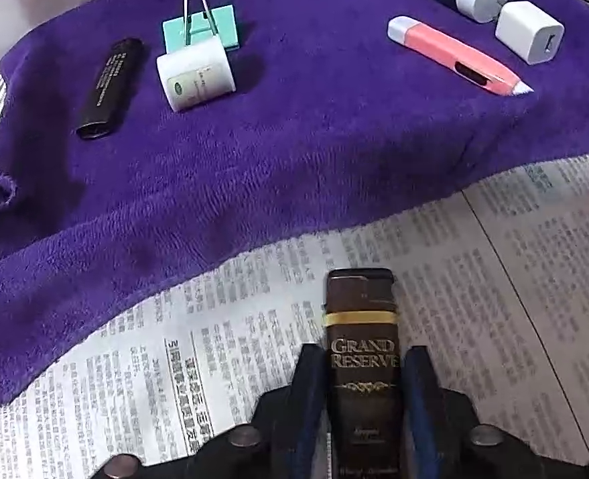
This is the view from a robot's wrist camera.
**Question:** What distance separates the white charger cube at pixel 530,30 from the black stick at pixel 110,86?
**Answer:** 22.4cm

**Question:** How far is the pink utility knife at pixel 456,54 from where the picture was taken?
**Answer:** 17.8cm

**Question:** What's the camera's distance to the spot at 571,63?
**Answer:** 18.7cm

**Question:** In this picture, how far from the camera is the teal binder clip at pixel 199,21?
**Answer:** 20.4cm

**Question:** Looking at this photo, would you say the black stick at pixel 110,86 is nearer to the camera than the spot at 235,302? Write 1 for yes and 0 for no.
**Answer:** 0

**Question:** how far away is the spot at 559,437 from the camera in this shot
**Answer:** 9.9cm

